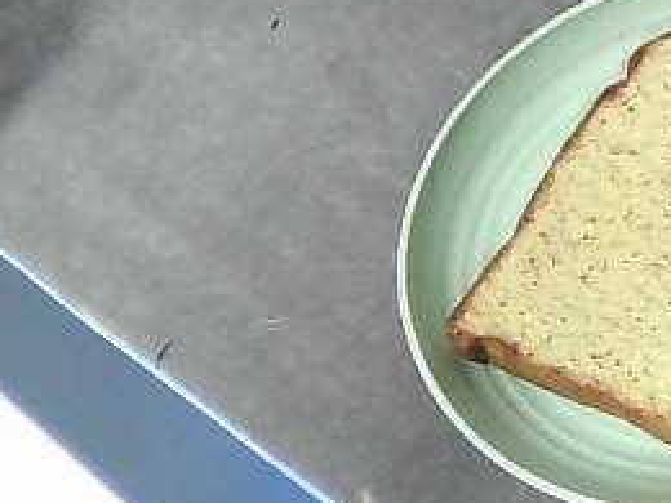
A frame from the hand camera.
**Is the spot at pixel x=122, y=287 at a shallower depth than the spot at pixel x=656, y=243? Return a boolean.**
False

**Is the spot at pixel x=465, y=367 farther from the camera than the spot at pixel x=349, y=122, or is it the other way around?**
spot at pixel x=349, y=122

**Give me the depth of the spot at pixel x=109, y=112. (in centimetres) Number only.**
54.0

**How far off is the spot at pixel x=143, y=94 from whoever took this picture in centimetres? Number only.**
53.6

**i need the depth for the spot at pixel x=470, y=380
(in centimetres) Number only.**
38.4

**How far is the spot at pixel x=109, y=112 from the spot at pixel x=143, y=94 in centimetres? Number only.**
1.8

